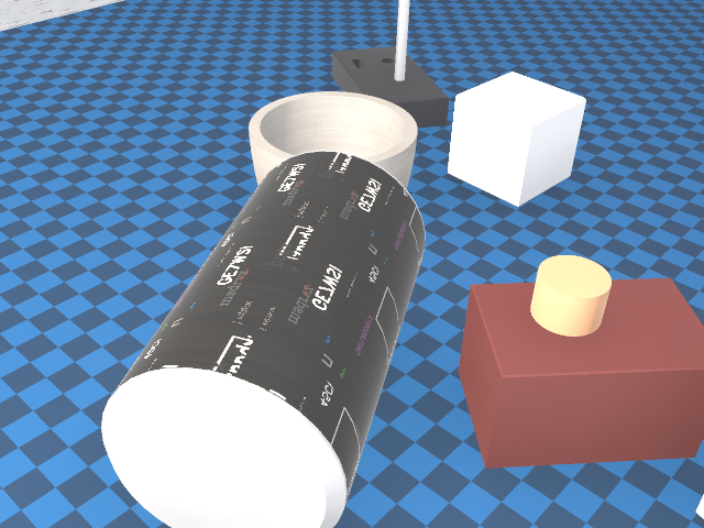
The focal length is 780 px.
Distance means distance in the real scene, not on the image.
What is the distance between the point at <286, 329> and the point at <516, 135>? 0.195 meters
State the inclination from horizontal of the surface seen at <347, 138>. 82°
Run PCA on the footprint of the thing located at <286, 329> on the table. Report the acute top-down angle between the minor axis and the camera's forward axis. 76°
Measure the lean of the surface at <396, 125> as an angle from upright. 3°
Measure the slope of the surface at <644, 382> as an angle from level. 90°
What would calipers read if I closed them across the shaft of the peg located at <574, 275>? 0.022 meters
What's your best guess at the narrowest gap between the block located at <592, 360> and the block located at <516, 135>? 0.107 meters
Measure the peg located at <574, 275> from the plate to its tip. 0.015 meters
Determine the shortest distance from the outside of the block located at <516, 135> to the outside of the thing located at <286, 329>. 0.094 meters
